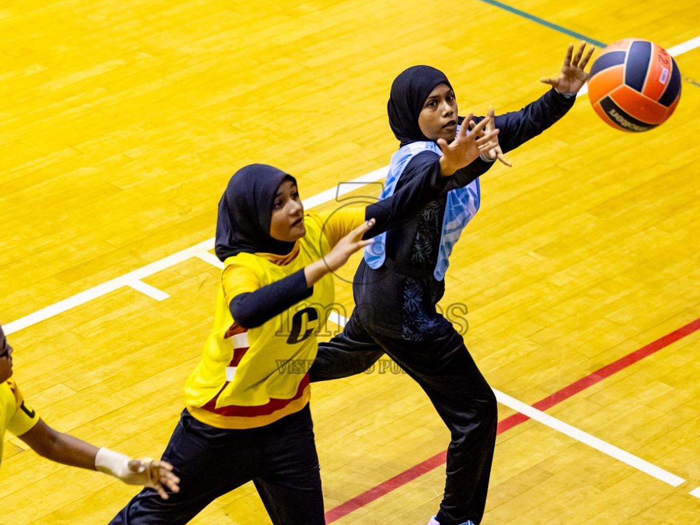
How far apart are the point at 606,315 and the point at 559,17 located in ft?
27.5

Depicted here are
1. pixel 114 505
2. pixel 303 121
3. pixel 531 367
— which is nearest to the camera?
pixel 114 505

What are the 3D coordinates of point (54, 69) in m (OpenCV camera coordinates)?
(-2.61, -1.71, 21.75)

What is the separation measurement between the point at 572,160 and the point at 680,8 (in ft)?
17.5

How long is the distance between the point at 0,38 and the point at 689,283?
8.46 m

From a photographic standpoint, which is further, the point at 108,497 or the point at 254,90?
the point at 254,90

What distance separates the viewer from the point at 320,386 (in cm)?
1480

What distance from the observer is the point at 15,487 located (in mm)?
12978

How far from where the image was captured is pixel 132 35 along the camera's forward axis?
75.2 ft

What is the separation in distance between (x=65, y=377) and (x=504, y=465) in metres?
2.87

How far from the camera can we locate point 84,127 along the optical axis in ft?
66.0

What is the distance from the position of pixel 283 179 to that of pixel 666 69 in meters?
3.75

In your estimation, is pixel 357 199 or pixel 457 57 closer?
pixel 357 199

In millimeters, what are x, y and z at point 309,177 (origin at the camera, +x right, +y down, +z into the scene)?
(-314, -655, 18852)

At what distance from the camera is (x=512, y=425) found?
46.3 feet

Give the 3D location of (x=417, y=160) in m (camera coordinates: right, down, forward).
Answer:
(0.30, -0.45, 10.96)

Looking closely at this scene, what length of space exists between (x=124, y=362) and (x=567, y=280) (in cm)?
335

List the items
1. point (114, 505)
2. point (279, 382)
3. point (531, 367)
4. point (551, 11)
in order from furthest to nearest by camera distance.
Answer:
1. point (551, 11)
2. point (531, 367)
3. point (114, 505)
4. point (279, 382)

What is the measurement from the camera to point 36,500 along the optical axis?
1280cm

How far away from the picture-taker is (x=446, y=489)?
39.0 ft

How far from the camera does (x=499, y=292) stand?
16.5 m

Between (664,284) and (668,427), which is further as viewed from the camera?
(664,284)

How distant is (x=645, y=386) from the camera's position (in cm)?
1474
